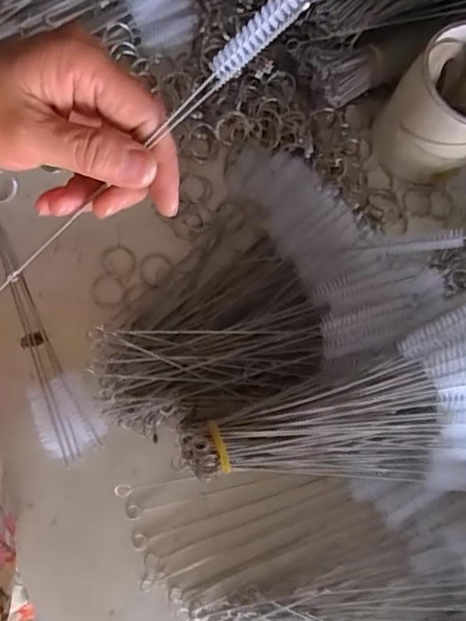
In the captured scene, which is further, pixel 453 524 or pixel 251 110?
pixel 251 110

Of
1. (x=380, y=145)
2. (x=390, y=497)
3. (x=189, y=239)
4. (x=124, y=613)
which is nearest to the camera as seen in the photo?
(x=124, y=613)

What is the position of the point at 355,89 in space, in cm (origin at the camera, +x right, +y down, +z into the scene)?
(9.0, -16.7, 45.2)

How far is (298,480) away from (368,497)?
1.88 inches

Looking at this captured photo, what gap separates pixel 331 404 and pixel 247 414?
49 mm

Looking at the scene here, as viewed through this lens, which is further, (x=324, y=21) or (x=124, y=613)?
(x=324, y=21)

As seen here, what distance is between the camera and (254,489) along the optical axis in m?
0.38

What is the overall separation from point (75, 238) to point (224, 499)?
0.705 ft

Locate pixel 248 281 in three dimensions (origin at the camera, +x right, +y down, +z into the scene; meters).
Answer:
(0.009, -0.019, 0.393)

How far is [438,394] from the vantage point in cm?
32.0

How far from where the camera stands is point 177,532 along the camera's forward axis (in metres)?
0.36

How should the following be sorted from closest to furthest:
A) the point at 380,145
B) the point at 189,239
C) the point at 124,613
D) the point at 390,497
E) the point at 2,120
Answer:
the point at 2,120, the point at 124,613, the point at 390,497, the point at 189,239, the point at 380,145

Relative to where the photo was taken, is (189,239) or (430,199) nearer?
(189,239)

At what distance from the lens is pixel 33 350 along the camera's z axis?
0.37 meters

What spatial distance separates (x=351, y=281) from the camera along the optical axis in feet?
1.19

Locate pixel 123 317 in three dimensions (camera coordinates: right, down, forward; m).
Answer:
(-0.080, 0.006, 0.395)

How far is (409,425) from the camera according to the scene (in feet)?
1.09

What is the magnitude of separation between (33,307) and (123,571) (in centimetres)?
19.0

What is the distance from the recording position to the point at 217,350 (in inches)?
14.28

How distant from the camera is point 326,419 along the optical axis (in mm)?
332

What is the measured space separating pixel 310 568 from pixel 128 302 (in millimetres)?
221

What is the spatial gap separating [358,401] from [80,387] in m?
0.17

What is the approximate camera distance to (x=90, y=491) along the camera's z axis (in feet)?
1.18
